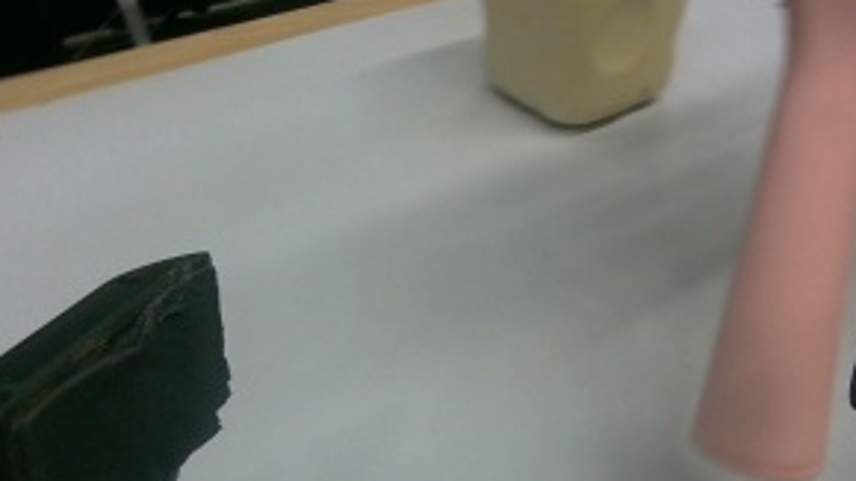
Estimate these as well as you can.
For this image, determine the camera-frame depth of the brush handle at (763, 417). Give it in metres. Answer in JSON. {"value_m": 0.148}
